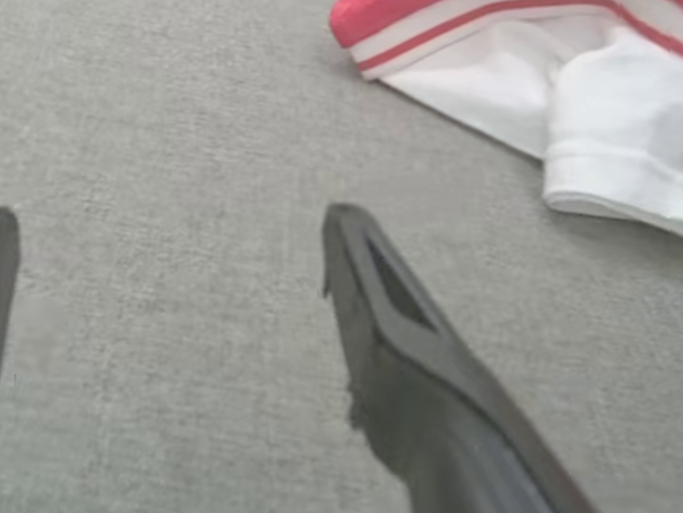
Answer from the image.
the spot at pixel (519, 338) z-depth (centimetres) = 20.8
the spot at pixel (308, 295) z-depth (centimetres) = 19.4
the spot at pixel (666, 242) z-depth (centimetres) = 26.0
